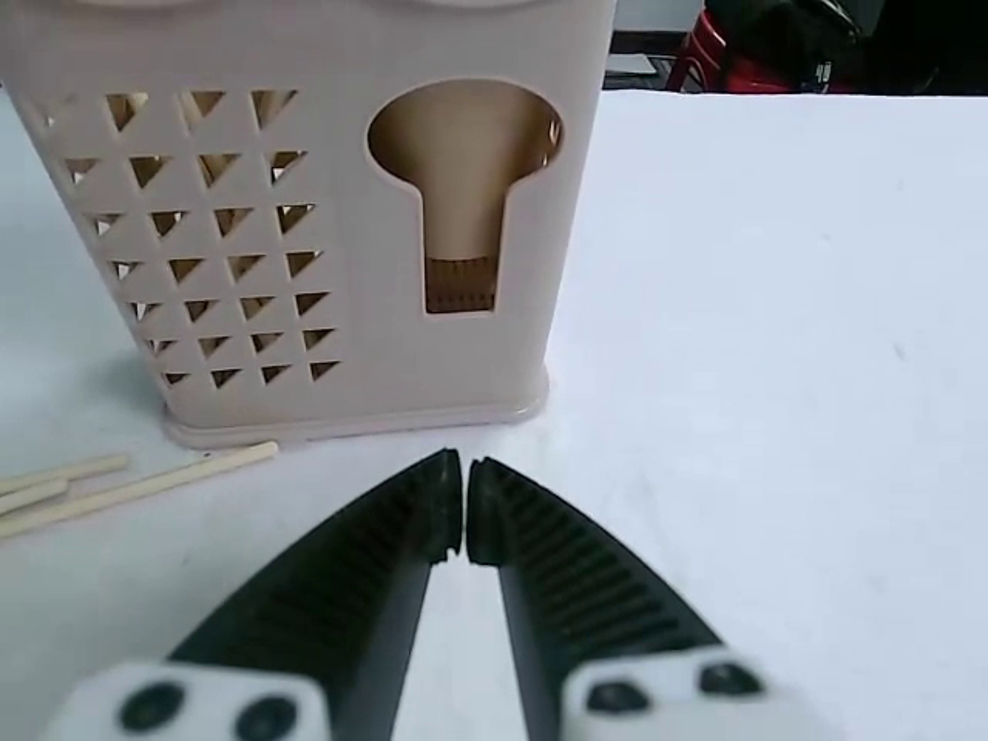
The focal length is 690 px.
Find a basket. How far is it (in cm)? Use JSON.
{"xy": [311, 232], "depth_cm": 18.6}
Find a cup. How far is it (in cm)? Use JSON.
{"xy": [465, 186], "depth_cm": 18.6}
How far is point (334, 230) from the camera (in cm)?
18.7
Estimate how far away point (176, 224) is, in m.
0.180
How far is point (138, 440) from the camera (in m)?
0.246
